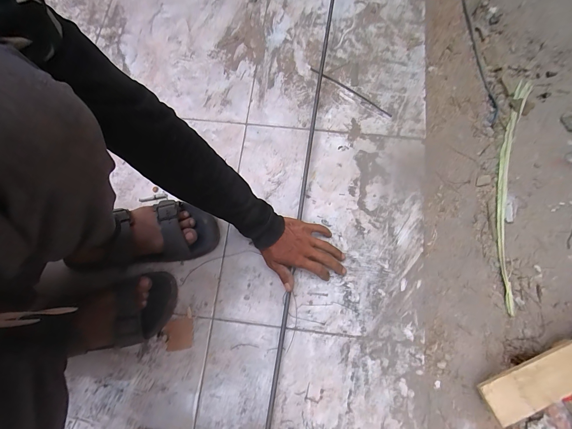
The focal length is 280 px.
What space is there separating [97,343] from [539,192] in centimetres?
91.5

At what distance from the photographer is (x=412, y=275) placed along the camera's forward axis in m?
0.512

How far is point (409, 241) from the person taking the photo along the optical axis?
0.528m

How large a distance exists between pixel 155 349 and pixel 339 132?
0.540 metres

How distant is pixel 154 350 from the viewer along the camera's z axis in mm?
489

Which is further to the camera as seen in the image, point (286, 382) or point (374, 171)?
point (374, 171)

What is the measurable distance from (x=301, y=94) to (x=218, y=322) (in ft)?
1.637

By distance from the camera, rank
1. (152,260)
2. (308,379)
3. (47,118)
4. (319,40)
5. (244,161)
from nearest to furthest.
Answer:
(47,118)
(308,379)
(152,260)
(244,161)
(319,40)

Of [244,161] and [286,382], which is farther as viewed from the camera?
[244,161]

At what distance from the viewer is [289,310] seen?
0.501 meters

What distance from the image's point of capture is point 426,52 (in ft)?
2.074

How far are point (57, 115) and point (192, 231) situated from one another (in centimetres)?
35.4

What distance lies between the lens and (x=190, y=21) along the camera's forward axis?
66.3 centimetres

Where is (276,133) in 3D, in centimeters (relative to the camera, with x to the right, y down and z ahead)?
(-2.0, -17.3, 59.7)

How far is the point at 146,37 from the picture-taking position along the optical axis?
662 millimetres

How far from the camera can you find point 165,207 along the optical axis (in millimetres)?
514

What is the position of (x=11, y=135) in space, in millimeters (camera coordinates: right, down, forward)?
(-151, -44, 154)

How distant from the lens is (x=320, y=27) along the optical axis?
65.9 cm

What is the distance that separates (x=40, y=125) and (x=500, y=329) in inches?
27.63

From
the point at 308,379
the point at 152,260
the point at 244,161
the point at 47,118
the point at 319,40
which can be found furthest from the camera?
the point at 319,40

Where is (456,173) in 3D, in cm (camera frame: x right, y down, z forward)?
(34.5, -8.4, 56.5)

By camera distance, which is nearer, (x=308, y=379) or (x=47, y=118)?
(x=47, y=118)

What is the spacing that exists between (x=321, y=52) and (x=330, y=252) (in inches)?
17.76
